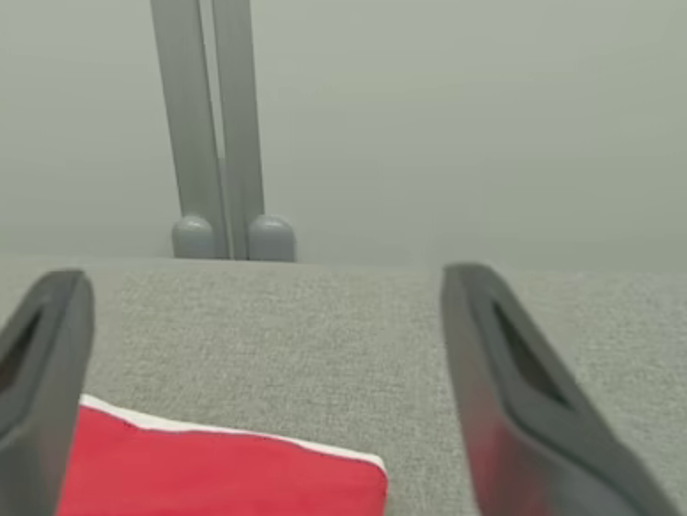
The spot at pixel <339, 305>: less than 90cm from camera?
Yes
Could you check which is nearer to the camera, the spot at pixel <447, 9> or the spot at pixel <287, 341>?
The spot at pixel <287, 341>
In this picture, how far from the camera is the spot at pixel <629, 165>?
Approx. 69.7cm
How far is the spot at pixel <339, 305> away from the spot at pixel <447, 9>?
Approx. 32.2cm
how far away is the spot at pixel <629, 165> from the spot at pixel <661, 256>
Approx. 8.4cm
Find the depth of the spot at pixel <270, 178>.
Approx. 73.6cm
